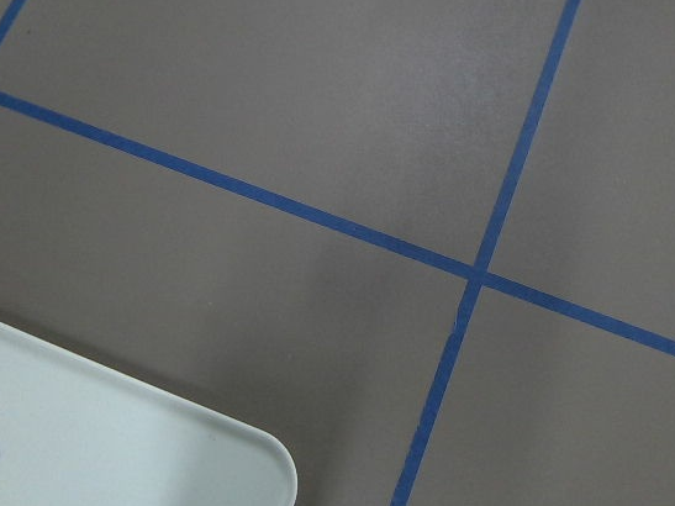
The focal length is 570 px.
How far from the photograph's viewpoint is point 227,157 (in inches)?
16.52

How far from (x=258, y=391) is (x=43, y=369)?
0.475ft

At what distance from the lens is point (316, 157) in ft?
1.37

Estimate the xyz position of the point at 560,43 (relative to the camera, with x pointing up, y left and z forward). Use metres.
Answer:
(0.161, -0.171, 0.433)

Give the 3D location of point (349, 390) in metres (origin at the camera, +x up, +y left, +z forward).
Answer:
(-0.093, -0.008, 0.382)

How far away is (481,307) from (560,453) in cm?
10.8

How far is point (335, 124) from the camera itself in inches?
16.67

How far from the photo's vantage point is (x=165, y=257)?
405mm

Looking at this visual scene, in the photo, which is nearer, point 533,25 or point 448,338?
point 448,338

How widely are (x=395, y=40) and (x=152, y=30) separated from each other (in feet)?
0.61

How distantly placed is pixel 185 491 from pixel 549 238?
0.983ft

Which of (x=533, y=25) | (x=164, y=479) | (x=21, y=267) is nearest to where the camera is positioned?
(x=164, y=479)

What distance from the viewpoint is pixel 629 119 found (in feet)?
1.37

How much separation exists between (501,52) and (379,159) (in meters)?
0.13

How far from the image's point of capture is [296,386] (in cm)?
38.3

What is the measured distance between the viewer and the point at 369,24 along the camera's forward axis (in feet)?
1.45

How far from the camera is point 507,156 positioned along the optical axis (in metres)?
0.41

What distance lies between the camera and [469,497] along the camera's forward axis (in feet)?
1.20

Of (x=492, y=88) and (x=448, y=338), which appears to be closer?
(x=448, y=338)

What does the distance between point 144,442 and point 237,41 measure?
0.30m

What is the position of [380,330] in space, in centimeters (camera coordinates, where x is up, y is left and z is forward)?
(-5.3, -3.0, 39.0)

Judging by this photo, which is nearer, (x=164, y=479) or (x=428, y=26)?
(x=164, y=479)

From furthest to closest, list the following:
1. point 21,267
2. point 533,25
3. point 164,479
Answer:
point 533,25
point 21,267
point 164,479
